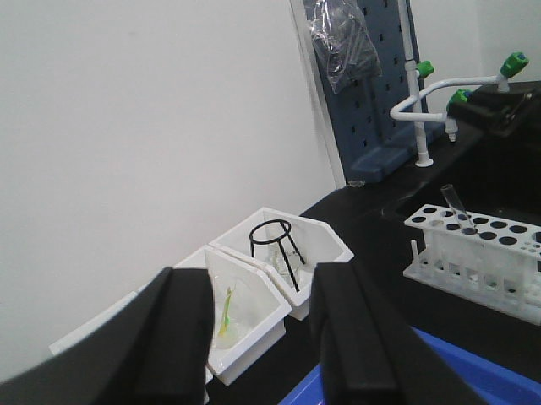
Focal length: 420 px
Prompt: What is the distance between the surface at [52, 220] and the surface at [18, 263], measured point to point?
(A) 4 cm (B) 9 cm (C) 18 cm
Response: (B)

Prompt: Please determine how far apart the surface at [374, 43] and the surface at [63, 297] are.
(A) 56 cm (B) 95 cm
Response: (B)

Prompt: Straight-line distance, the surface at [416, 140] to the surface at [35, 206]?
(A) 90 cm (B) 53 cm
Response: (A)

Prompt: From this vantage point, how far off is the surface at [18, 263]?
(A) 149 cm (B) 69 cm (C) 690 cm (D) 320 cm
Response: (B)

